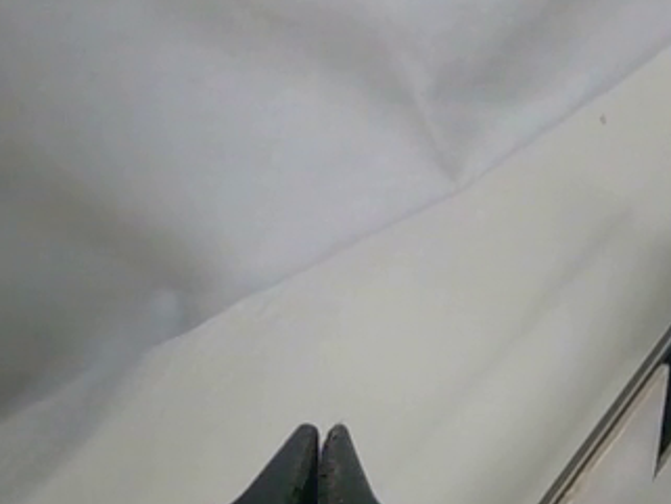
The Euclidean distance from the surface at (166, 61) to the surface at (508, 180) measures 15.2 centimeters.
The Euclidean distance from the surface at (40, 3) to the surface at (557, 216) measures 22.7 centimeters.
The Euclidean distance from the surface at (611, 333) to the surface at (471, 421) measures 12.6 centimeters.
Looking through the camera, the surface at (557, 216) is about 32.5 centimeters away.
